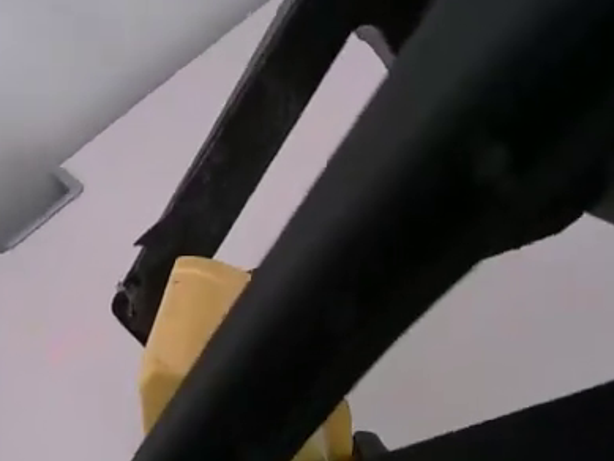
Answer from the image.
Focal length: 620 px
the yellow block at <185, 326> distance from the spot at <611, 324>:
27.9cm
nearer item, the yellow block at <185, 326> vs the spot at <338, 114>:
the yellow block at <185, 326>
the spot at <174, 204> or the spot at <611, 324> farther away:
the spot at <611, 324>
the spot at <190, 7> camera distance:
44.2cm
3D dist the spot at <174, 204> to the spot at <338, 114>:
31.2cm
the spot at <453, 329> depth value:
30.2cm
dist the spot at <449, 337> to the spot at <286, 210>:
11.4cm
the spot at <286, 210> distance from lens:
35.1cm
